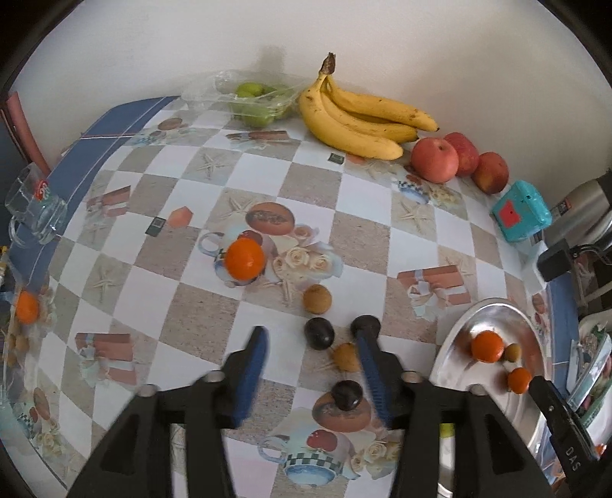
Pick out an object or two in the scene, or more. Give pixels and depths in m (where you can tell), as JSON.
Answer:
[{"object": "orange", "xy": [245, 259], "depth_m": 0.190}, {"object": "glass mug", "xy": [33, 209]}, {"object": "teal box", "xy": [521, 212]}]

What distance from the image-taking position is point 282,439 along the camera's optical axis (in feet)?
0.523

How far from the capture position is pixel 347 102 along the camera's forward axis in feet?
0.926

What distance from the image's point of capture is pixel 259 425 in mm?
163

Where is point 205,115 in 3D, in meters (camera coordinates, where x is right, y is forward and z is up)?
(-0.183, 0.319, 0.272)

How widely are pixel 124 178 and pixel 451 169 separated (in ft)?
1.534

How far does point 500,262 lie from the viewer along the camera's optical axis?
0.267 metres

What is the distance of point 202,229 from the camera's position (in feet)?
0.751

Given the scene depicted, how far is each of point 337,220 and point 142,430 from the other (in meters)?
0.244

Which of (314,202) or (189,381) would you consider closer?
(189,381)

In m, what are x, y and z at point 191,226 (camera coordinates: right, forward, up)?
(-0.128, 0.229, 0.047)

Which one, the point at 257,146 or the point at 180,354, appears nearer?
the point at 180,354

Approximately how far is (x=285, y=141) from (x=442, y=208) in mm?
241

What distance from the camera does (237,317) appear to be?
0.654ft

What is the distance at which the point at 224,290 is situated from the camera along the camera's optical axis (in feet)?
0.681

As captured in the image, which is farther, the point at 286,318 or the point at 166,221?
the point at 166,221

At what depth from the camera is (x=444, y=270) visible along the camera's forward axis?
0.245 meters

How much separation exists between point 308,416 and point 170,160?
0.349 m
